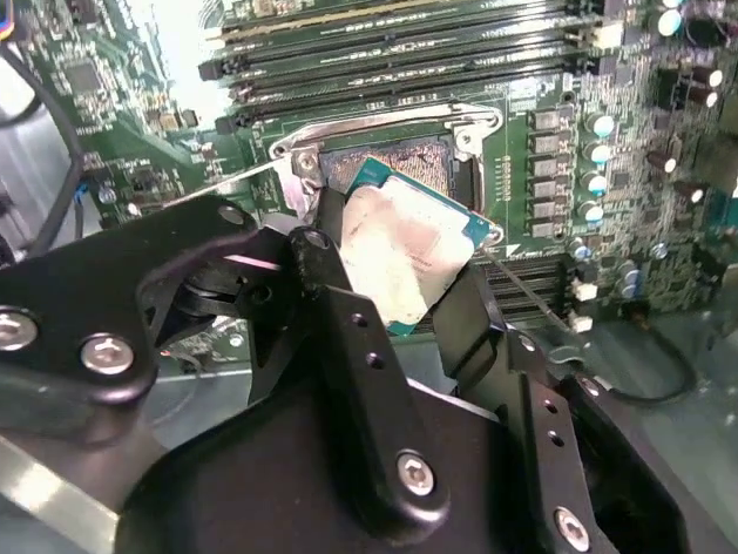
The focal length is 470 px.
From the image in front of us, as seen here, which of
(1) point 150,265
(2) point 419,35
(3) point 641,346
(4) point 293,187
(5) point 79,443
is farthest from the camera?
(3) point 641,346

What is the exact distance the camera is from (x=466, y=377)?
129 mm

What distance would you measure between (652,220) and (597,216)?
33 mm

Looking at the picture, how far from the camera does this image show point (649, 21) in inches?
7.03

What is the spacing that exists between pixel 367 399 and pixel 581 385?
0.07 meters

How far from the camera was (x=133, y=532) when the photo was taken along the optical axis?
5.2 cm

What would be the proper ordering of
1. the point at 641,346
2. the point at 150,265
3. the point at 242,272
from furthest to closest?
the point at 641,346
the point at 242,272
the point at 150,265

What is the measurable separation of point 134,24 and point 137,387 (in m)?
0.18

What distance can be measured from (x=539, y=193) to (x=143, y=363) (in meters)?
0.19

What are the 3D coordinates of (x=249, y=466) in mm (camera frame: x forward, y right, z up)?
(62, -16, -25)

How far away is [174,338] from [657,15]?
0.664 ft

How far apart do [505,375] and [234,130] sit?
156 millimetres

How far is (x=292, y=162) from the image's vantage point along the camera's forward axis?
20.6 cm

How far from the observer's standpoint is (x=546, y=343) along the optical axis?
25.5cm

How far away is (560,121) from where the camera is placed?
0.654 ft

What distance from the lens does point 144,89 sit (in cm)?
19.5

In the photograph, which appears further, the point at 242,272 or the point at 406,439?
the point at 242,272

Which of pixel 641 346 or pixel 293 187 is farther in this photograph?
pixel 641 346

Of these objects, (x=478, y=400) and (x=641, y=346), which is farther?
(x=641, y=346)

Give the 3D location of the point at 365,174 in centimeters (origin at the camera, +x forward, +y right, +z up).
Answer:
(13.8, -0.1, 3.0)

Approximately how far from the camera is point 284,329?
0.11 meters

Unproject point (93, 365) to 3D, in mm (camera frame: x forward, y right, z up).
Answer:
(60, -36, -12)

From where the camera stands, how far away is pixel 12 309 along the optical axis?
0.06 metres
